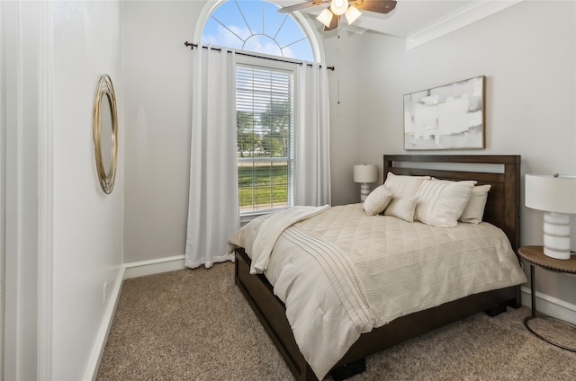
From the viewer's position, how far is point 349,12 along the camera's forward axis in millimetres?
2273

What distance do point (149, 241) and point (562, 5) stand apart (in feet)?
13.7

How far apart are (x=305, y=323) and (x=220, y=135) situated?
2390 millimetres

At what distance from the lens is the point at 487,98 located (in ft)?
8.62

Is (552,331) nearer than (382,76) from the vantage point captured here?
Yes

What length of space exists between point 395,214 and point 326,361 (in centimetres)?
163

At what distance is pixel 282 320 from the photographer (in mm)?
1758

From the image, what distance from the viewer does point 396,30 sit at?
317cm

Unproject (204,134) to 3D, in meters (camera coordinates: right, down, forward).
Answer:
(-0.94, -0.64, 3.23)

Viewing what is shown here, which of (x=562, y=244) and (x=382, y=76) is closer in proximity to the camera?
(x=562, y=244)

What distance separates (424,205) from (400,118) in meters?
1.44

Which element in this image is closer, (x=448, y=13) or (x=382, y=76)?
(x=448, y=13)

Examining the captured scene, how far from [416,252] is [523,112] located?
5.41 ft

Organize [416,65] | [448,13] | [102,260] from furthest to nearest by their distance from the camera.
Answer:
[416,65], [448,13], [102,260]

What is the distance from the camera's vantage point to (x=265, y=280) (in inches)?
82.3

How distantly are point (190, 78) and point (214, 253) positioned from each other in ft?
6.63

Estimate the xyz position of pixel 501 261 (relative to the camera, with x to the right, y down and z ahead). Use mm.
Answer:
(1622, 536, 2160)

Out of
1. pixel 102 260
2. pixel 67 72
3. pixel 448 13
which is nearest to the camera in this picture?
pixel 67 72

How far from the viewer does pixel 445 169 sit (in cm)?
304

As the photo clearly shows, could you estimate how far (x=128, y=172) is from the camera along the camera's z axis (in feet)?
9.84

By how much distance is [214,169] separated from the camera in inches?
128

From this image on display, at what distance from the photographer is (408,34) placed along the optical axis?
3.28 m

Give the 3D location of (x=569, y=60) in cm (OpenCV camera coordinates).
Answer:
(207, -96, 210)
